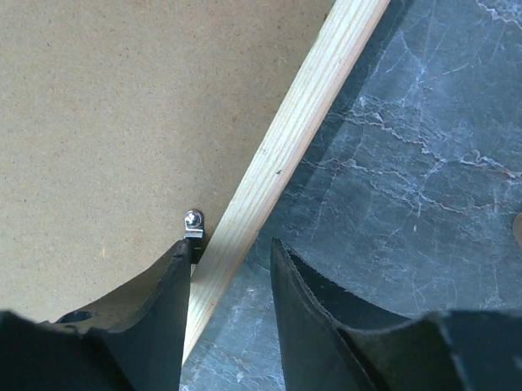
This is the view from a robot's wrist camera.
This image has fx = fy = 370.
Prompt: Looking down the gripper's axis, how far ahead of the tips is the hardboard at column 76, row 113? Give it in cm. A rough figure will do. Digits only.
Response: 4

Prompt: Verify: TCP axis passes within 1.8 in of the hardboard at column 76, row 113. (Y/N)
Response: N

